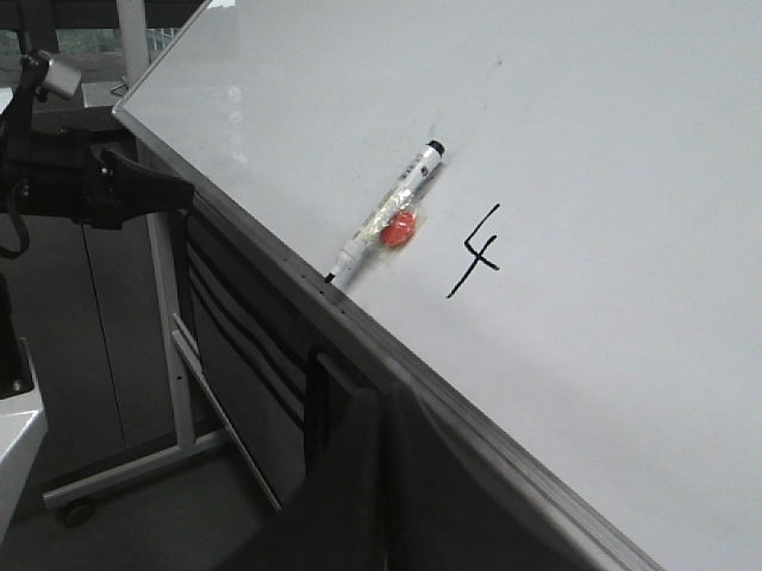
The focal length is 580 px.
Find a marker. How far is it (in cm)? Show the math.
Position in the image: (400, 196)
Opposite edges: (336, 276), (441, 145)
Span in pixels = √((441 − 336)² + (276 − 145)²) = 168 px
Physical span ≈ 12.5 cm
Depth = focal length × physical span / span in pixels = 580 × 12.5 / 168 = 43.2 cm
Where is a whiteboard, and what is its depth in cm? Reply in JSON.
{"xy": [604, 119], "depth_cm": 37.1}
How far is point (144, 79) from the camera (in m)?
0.915
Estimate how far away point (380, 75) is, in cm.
54.2
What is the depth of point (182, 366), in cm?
123.9
